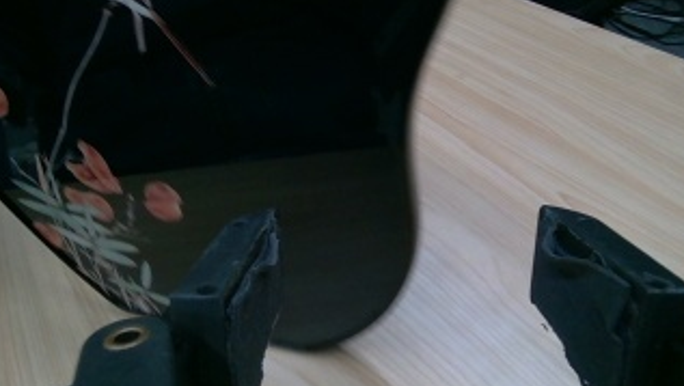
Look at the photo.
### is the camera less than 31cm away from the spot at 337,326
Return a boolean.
true

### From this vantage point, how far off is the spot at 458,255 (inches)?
9.5in

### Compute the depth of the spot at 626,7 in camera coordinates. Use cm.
162.3cm

